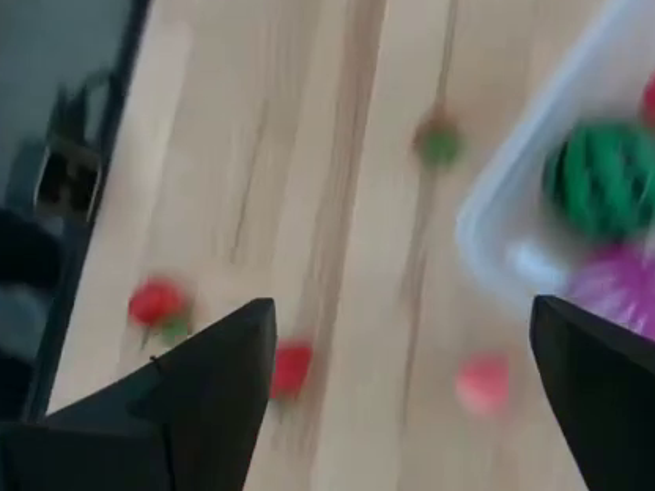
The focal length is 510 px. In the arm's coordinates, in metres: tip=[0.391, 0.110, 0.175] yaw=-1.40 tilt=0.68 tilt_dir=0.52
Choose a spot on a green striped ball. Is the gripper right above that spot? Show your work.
Green striped ball: pixel (614, 173)
Where the gripper would land: (462, 352)
Error right in the image ~ 0.073 m
Error up in the image ~ 0.073 m
Image right, in the arm's axes = (cos(yaw), sin(yaw)) = (cos(-1.40), sin(-1.40)) = (0.170, -0.985)
Image up, in the arm's axes = (-sin(yaw), cos(yaw)) = (0.985, 0.170)
Move = error right * image right + error up * image up = 0.073 * (0.170, -0.985) + 0.073 * (0.985, 0.170) = (0.084, -0.059) m
Goal = tip + move = (0.391, 0.110) + (0.084, -0.059) = (0.475, 0.051) m
Distance to move = sqrt(0.084**2 + (-0.059)**2) = 0.103 m
Lined up (within 0.02 m)? 0.103 >= 0.02, so no
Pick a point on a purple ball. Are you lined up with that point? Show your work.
Purple ball: pixel (629, 288)
Where the gripper would land: (462, 352)
Error right in the image ~ 0.076 m
Error up in the image ~ 0.025 m
Image right, in the arm's axes = (cos(yaw), sin(yaw)) = (cos(-1.40), sin(-1.40)) = (0.170, -0.985)
Image up, in the arm's axes = (-sin(yaw), cos(yaw)) = (0.985, 0.170)
Move = error right * image right + error up * image up = 0.076 * (0.170, -0.985) + 0.025 * (0.985, 0.170) = (0.038, -0.071) m
Goal = tip + move = (0.391, 0.110) + (0.038, -0.071) = (0.429, 0.039) m
Distance to move = sqrt(0.038**2 + (-0.071)**2) = 0.081 m
Lined up (within 0.02 m)? 0.081 >= 0.02, so no
